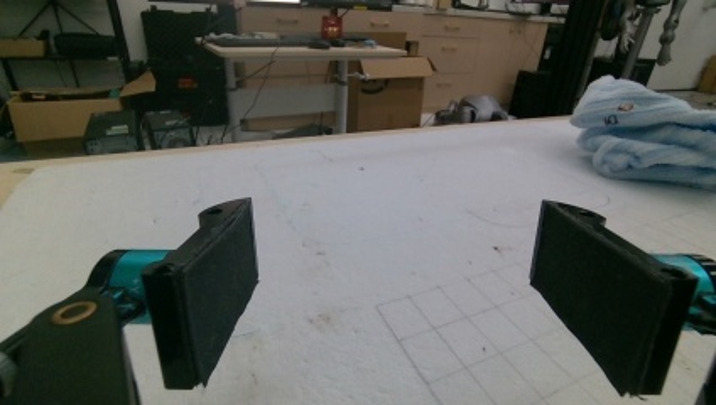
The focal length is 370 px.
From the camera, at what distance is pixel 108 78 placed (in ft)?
7.609

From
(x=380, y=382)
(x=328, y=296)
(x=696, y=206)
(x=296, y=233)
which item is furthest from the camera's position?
(x=696, y=206)

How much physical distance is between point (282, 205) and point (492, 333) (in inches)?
6.69

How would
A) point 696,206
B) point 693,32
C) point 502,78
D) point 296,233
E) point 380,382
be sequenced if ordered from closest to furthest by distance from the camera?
point 380,382 → point 296,233 → point 696,206 → point 502,78 → point 693,32

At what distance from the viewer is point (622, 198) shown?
1.050 ft

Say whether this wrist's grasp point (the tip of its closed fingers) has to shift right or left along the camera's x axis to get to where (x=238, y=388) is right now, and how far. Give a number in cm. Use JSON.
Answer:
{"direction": "left", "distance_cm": 5.6}

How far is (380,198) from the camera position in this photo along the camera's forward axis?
297mm

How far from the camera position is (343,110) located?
1.963m

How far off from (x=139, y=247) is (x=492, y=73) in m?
3.085

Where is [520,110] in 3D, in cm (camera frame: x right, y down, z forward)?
(130.6, -71.9, 288.9)

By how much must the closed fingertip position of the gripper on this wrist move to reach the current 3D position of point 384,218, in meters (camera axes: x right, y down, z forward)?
(0.010, 0.006, 0.155)

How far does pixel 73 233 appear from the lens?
0.229m

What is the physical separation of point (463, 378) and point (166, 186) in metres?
0.262

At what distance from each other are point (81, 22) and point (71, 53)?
0.615ft

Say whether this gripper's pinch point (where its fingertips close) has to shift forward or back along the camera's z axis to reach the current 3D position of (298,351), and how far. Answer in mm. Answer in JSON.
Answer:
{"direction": "forward", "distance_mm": 45}

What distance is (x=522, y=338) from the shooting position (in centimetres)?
17.1

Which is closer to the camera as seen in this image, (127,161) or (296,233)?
(296,233)

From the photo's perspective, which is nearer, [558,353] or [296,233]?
[558,353]

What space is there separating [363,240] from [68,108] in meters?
2.308

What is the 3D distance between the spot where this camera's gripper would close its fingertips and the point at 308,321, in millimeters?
86

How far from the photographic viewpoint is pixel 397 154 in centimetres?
39.4

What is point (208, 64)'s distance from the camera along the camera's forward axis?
2.121 metres

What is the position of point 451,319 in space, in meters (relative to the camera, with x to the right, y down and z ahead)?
(0.047, 0.058, 0.180)

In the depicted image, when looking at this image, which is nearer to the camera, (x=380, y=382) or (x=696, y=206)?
(x=380, y=382)

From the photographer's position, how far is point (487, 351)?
0.163 metres

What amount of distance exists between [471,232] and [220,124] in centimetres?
230.2

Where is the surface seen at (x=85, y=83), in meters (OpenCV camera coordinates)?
(-1.709, -0.742, 2.285)
